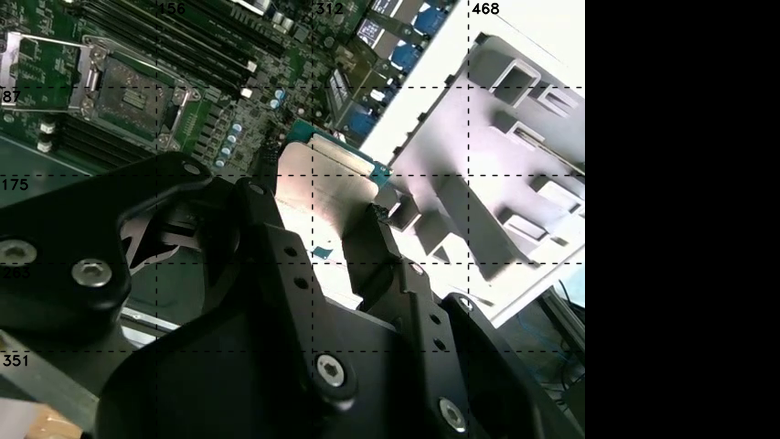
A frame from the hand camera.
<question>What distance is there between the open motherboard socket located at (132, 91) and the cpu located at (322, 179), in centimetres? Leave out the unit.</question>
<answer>24.9</answer>
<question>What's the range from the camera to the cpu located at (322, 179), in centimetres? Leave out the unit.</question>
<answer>14.3</answer>
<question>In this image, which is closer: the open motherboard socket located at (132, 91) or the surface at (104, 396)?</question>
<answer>surface at (104, 396)</answer>
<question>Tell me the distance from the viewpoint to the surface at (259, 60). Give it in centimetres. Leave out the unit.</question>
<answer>30.2</answer>
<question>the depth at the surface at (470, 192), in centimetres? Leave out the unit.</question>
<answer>34.6</answer>
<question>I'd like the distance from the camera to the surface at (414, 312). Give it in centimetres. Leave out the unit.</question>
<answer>9.2</answer>
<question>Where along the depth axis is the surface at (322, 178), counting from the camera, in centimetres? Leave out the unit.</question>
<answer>14.3</answer>
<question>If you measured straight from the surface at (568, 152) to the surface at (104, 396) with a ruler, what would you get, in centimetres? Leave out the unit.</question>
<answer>44.3</answer>
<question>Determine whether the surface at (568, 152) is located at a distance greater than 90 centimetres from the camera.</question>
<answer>no</answer>
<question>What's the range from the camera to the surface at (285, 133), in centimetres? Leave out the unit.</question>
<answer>33.4</answer>
